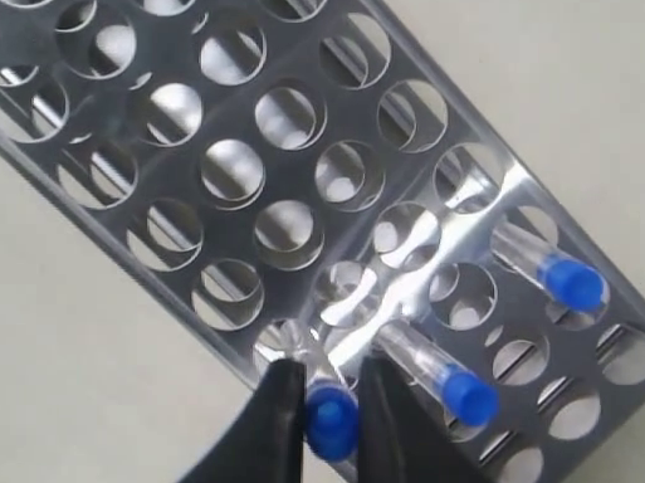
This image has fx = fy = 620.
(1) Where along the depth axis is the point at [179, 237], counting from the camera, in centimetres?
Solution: I'd estimate 19.1 centimetres.
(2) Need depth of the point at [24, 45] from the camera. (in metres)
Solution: I'd estimate 0.174 metres.
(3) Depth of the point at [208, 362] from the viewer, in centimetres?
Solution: That's 27.6 centimetres.
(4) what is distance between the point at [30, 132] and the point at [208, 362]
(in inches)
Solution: The distance is about 5.2 inches.
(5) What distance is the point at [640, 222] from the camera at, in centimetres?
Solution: The depth is 28.8 centimetres.
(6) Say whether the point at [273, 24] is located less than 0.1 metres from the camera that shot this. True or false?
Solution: False.
